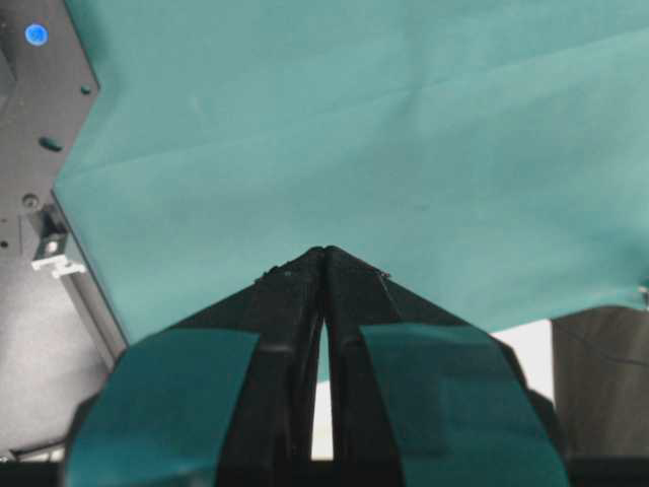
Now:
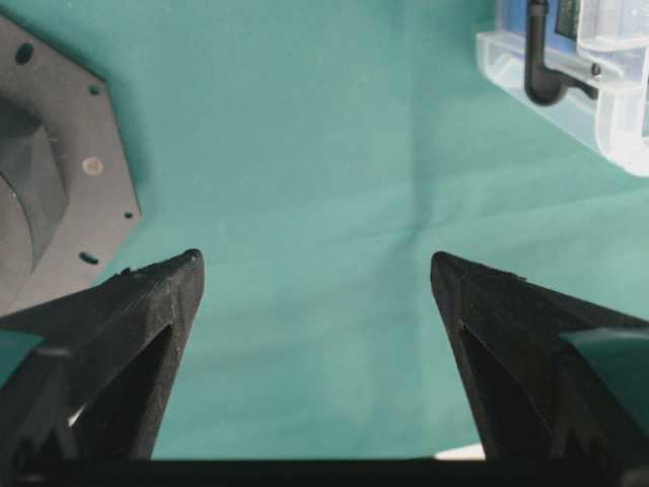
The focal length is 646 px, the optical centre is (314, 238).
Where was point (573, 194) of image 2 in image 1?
[590, 34]
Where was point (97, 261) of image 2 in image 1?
[61, 148]
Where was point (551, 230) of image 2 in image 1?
[567, 80]
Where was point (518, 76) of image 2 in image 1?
out of view
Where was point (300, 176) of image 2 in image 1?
[276, 33]
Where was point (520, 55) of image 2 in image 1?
out of view
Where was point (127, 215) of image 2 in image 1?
[84, 92]
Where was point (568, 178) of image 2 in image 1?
[583, 15]
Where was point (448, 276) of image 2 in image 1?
on the gripper
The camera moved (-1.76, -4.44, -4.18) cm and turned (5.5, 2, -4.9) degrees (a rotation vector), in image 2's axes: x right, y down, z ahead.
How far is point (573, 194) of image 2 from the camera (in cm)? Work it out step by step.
Same point in image 1: (590, 34)
Lens distortion: small
Without the rotation = (590, 34) rotated by (-5.5, -2, 4.9) degrees = (571, 125)
Shift in y = 125 - 194 = -69 px
Pixels from centre = 125 - 238 = -113 px
Depth = (focal length * move down - pixels from centre * move ahead) / shift = (646 * (-4.44) - (-113) * (-4.18)) / (-69) = (-2868.24 - 472.34) / (-69) = -3340.58 / (-69) = 48.4 cm
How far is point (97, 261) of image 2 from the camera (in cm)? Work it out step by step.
Same point in image 1: (61, 148)
Lens distortion: small
Without the rotation = (61, 148) rotated by (-5.5, -2, 4.9) degrees = (43, 187)
Shift in y = 187 - 261 = -74 px
Pixels from centre = 187 - 238 = -51 px
Depth = (focal length * move down - pixels from centre * move ahead) / shift = (646 * (-4.44) - (-51) * (-4.18)) / (-74) = (-2868.24 - 213.18) / (-74) = -3081.42 / (-74) = 41.6 cm
